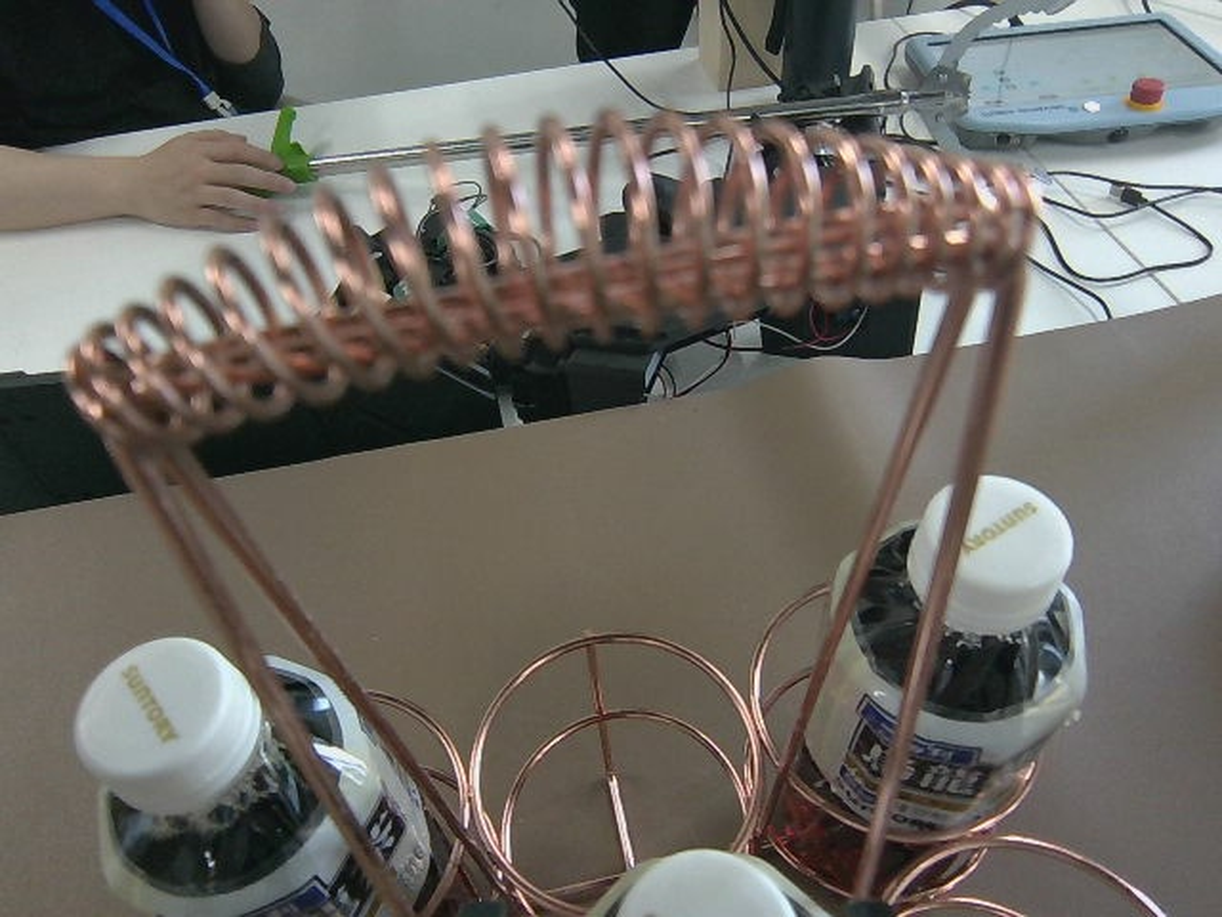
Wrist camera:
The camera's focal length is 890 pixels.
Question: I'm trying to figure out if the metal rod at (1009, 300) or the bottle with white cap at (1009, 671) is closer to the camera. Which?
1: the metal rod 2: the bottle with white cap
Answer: 1

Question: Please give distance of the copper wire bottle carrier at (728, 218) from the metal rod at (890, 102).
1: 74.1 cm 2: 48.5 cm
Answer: 1

